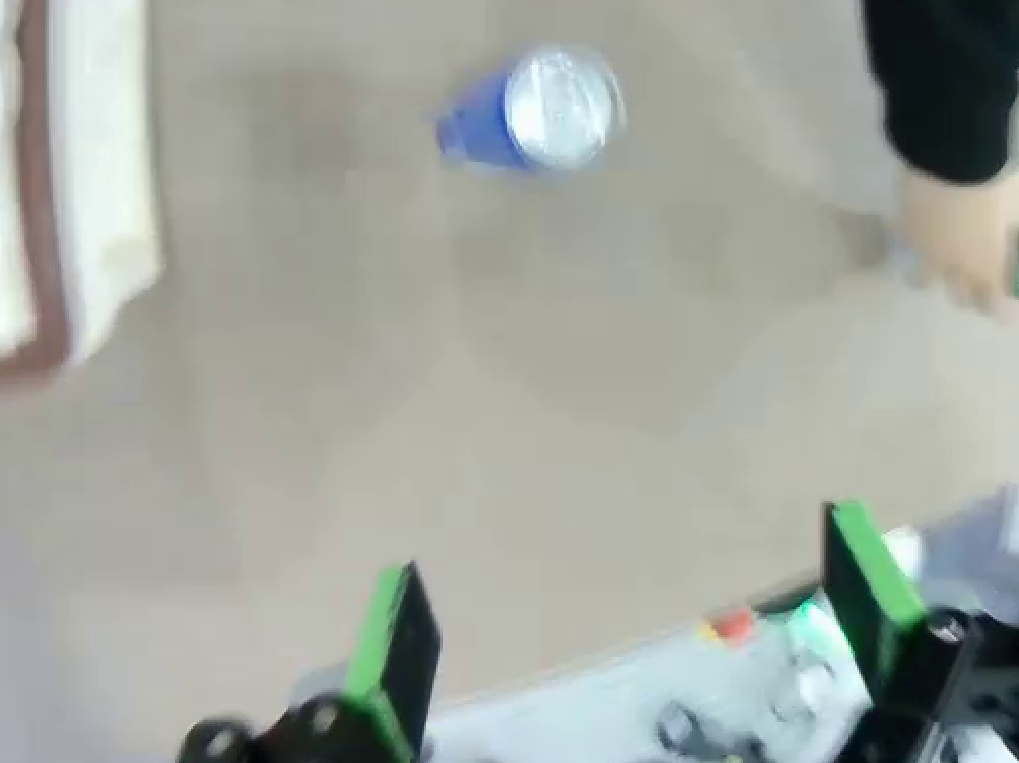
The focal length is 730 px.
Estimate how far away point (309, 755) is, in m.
0.088
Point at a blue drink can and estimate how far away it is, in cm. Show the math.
Location: (542, 116)
Endpoints: (530, 53), (530, 169)
Apparent span = 169 - 53 = 116 px
Actual span: about 4.8 cm
Depth = focal length * actual span / apparent span = 730 * 4.8 / 116 = 30.2 cm
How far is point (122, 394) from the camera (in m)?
0.359
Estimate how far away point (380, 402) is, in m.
0.424
